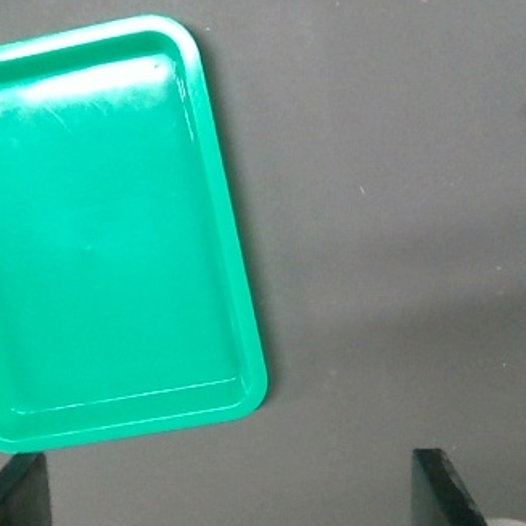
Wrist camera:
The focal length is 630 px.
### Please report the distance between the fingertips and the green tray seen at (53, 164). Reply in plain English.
The green tray seen at (53, 164) is located 0.412 meters from the end effector's fingertips.

